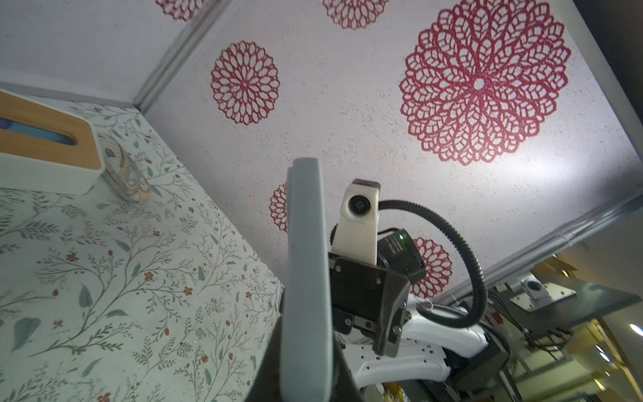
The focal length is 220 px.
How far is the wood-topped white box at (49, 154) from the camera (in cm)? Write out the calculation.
True size: about 13.4 cm
Edge pixels: (46, 192), (54, 108)
Size in the image = sqrt((54 - 46)^2 + (192 - 108)^2) = 84 px
Distance from the camera = focal length * true size / size in the image = 220 * 13.4 / 84 = 35.1 cm
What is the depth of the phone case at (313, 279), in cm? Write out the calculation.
True size: about 1.3 cm
Edge pixels: (287, 279), (329, 280)
Size in the image = sqrt((329 - 287)^2 + (280 - 279)^2) = 42 px
Distance from the camera = focal length * true size / size in the image = 220 * 1.3 / 42 = 6.8 cm
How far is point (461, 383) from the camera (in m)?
0.406
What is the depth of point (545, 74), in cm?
54.6
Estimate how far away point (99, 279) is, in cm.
33.8
